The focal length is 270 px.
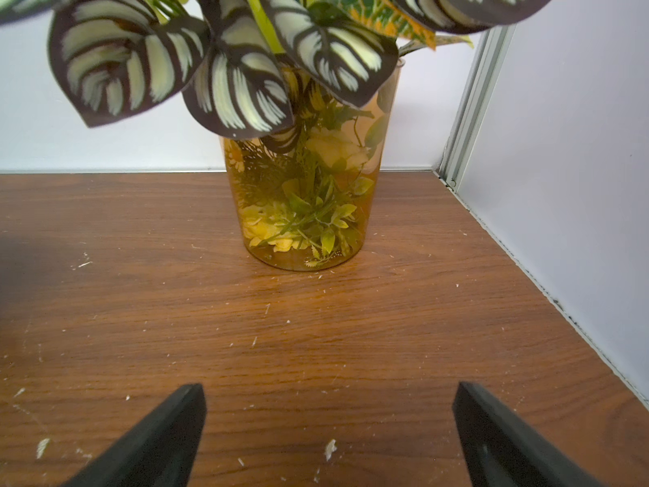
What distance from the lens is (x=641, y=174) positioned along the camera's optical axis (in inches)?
9.67

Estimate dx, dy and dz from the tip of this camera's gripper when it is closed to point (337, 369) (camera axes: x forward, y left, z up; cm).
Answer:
(10.5, -0.6, -3.5)

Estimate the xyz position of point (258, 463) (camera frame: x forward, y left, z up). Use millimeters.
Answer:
(154, 38, -117)

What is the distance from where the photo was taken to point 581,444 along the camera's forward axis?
169 mm

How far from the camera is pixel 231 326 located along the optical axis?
0.224 metres

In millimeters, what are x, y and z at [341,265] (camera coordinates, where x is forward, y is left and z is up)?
(289, -19, -22)

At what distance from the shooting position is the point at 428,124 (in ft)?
1.526

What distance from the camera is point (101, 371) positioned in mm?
191

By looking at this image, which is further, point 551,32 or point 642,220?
point 551,32

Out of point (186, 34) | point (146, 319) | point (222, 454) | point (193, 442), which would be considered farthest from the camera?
point (146, 319)

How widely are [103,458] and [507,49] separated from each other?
54.9cm

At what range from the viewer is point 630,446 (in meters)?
0.169

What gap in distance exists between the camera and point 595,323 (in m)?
0.283

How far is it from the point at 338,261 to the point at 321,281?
0.029 metres

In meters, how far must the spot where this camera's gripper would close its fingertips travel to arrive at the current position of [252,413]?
0.107

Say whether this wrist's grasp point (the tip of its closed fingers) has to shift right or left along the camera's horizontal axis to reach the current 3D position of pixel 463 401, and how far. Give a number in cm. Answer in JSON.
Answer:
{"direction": "right", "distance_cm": 4.3}

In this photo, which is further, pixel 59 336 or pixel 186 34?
pixel 59 336

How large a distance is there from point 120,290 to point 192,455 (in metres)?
0.219

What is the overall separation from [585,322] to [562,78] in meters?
0.258

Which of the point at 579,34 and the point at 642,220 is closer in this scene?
the point at 642,220

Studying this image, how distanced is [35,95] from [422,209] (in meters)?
0.564

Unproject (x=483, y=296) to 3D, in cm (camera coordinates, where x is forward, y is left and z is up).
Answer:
(26.4, -15.3, -4.7)

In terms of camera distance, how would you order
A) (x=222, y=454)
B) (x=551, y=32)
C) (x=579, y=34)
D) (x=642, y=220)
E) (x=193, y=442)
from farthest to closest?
(x=551, y=32)
(x=579, y=34)
(x=642, y=220)
(x=222, y=454)
(x=193, y=442)

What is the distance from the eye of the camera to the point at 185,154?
430 millimetres

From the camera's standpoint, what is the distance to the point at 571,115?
308 mm

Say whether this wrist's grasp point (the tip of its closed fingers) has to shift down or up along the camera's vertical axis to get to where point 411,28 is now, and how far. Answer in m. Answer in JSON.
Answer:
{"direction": "up", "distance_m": 0.135}

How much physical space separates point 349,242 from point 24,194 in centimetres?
47.0
